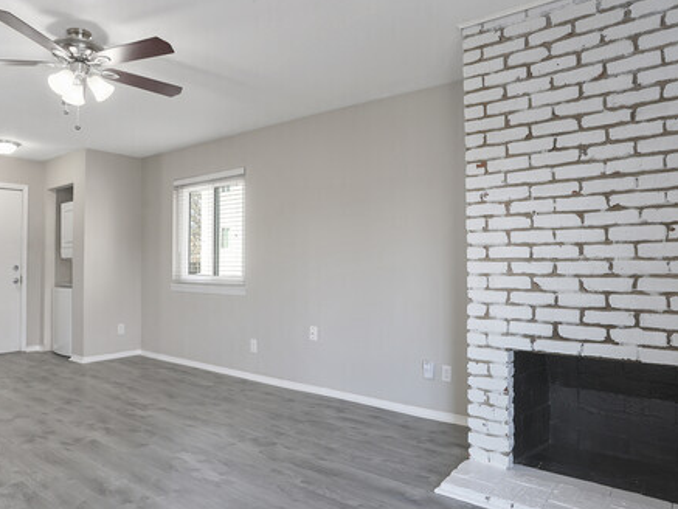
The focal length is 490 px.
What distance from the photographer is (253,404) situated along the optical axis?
3969 millimetres

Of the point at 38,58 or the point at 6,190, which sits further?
the point at 6,190

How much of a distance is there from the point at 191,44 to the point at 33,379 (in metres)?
3.70

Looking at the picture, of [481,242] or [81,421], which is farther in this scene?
[81,421]

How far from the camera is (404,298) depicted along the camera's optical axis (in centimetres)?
378

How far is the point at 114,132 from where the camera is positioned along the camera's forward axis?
4.92m

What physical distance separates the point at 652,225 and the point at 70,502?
3028 millimetres

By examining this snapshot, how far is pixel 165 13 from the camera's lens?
2.60m

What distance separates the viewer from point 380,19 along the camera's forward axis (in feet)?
8.98

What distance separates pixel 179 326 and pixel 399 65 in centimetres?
380

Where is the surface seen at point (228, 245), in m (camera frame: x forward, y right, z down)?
(5.20, -1.18, -0.09)

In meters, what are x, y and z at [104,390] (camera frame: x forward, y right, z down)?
(4.36, -2.12, 1.22)

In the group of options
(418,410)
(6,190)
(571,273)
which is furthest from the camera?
(6,190)

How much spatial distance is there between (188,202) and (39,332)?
2.73m

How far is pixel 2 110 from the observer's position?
13.5ft

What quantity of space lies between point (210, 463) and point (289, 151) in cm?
281

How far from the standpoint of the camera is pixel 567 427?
2.77 m

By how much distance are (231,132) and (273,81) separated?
1.52m

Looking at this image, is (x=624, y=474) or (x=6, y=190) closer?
(x=624, y=474)

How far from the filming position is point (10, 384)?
452 cm

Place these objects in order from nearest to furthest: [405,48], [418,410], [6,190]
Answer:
[405,48] → [418,410] → [6,190]

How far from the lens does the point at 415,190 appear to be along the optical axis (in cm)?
375

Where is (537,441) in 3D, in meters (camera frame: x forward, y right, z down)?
(2.82, 1.12, 1.06)
